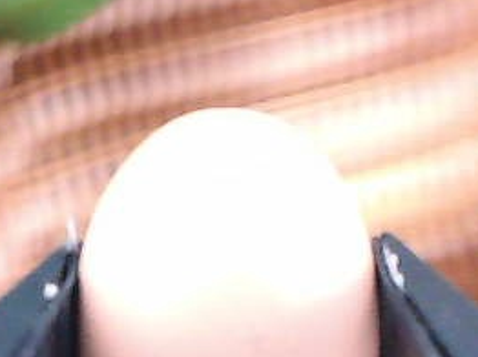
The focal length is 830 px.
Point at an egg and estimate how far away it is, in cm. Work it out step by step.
Position in the image: (225, 268)
Opposite edges: (81, 306), (374, 306)
Span in pixels = 374 - 81 = 293 px
Physical span ≈ 3.9 cm
Distance = focal length * physical span / span in pixels = 830 * 3.9 / 293 = 11.0 cm
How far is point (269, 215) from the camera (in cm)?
10.6
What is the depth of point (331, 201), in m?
0.112
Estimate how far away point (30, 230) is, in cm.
20.6
